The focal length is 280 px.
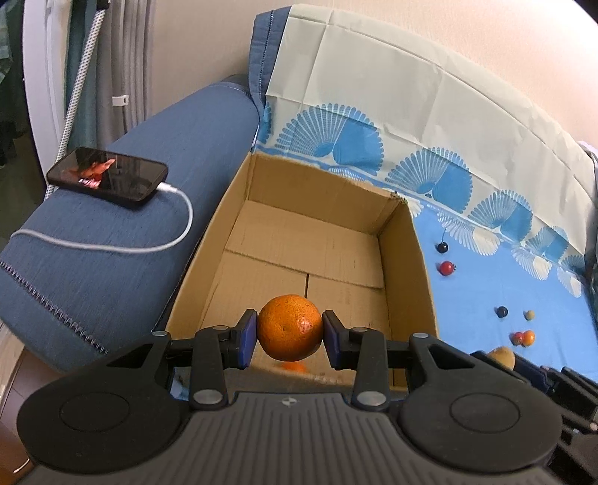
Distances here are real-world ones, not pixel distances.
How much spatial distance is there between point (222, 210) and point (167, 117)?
237 mm

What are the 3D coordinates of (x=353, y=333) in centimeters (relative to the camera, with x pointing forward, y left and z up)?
(10.4, -2.4, -3.3)

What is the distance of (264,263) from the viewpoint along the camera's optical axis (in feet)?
1.378

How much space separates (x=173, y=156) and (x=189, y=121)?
124 millimetres

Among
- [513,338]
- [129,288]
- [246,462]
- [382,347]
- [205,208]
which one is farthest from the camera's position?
[513,338]

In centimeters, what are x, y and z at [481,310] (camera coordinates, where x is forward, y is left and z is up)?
(49.0, -41.0, -13.3)

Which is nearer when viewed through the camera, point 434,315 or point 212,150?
point 434,315

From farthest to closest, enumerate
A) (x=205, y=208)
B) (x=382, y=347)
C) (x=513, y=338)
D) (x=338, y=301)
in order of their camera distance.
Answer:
(x=513, y=338), (x=338, y=301), (x=205, y=208), (x=382, y=347)

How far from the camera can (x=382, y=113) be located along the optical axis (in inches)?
23.29

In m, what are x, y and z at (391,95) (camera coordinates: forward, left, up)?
(0.563, -0.240, 0.370)

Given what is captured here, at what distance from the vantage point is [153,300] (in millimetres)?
274

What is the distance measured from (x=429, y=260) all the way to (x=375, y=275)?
191 millimetres

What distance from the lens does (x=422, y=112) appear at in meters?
0.573

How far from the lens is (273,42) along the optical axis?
1.732ft

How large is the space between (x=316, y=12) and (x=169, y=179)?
1.788ft

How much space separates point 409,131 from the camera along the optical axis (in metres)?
0.604

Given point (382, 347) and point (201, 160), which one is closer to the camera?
point (382, 347)

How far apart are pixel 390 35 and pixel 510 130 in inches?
16.49

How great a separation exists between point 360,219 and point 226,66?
0.666m

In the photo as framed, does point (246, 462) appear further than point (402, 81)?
No

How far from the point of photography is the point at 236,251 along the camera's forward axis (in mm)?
419

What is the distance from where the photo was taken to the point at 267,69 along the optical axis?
567 mm

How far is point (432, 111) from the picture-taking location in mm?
566
